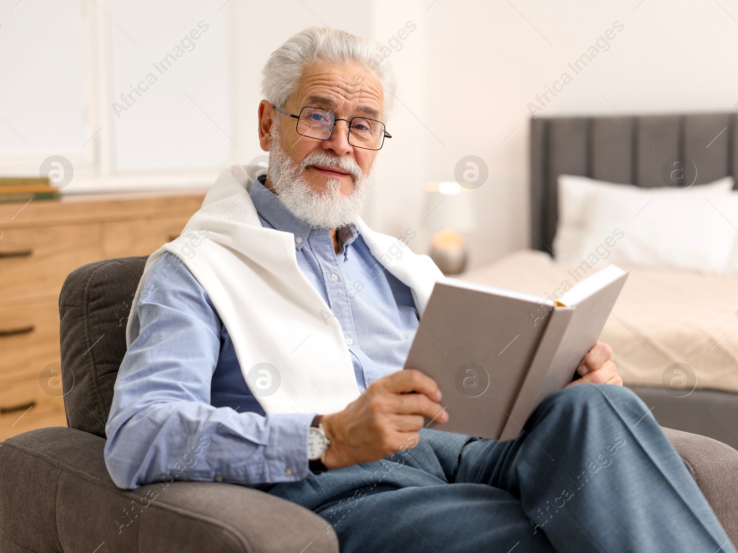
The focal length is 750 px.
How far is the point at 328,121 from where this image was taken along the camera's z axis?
1449mm

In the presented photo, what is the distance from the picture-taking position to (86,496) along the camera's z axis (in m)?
1.03

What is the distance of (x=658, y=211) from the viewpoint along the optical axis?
3.26m

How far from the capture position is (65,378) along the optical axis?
1330mm

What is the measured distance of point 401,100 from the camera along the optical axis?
404 centimetres

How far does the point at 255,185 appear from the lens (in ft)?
4.85

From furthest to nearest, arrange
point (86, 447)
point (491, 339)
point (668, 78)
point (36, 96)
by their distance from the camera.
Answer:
1. point (668, 78)
2. point (36, 96)
3. point (86, 447)
4. point (491, 339)

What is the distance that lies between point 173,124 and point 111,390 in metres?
2.55

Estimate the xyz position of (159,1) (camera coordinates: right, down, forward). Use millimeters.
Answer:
(-971, -1277, 3460)

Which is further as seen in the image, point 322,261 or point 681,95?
point 681,95

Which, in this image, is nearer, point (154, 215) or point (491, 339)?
point (491, 339)

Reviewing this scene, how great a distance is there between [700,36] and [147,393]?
10.9 feet

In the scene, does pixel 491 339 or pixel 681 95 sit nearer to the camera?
pixel 491 339

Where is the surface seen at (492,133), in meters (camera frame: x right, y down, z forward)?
(0.67, -0.78, 4.06)

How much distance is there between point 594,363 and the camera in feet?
4.14

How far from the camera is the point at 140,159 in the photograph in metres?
3.51

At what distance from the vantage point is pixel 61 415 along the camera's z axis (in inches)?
105

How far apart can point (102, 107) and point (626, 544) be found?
303cm

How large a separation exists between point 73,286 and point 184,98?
2465mm

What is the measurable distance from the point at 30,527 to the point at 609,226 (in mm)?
2803

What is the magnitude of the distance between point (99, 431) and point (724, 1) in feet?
11.0

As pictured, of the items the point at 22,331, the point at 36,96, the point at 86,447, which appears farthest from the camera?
the point at 36,96

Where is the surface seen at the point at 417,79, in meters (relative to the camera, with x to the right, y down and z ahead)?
(0.27, -1.10, 4.18)
